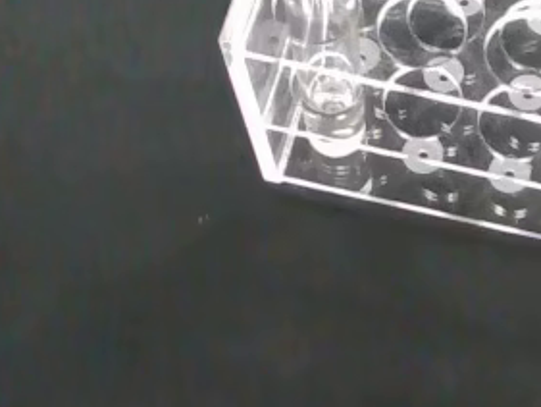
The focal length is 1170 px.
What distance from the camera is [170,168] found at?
32.8 centimetres

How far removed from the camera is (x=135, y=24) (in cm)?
34.7

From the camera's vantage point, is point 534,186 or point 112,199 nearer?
point 534,186

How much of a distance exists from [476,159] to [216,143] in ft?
0.253

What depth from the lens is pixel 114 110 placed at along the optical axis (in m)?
0.337

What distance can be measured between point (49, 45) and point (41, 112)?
2.2 cm

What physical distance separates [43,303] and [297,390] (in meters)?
0.072

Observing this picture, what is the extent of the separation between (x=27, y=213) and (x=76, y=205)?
13 millimetres

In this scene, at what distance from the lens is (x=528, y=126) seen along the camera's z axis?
0.284 metres

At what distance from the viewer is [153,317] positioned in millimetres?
312

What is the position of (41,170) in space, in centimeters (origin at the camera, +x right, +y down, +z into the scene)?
(-6.2, -0.9, 33.3)

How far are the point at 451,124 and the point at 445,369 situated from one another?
0.063 m

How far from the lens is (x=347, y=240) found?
0.313 m

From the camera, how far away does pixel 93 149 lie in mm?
333

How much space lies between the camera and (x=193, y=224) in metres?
0.321

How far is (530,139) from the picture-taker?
28.4 cm

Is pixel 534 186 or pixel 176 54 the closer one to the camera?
pixel 534 186

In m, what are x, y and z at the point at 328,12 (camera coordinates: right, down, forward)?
(0.013, -0.042, 0.259)

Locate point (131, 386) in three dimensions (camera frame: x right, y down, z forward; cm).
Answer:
(-3.5, 4.7, 30.6)
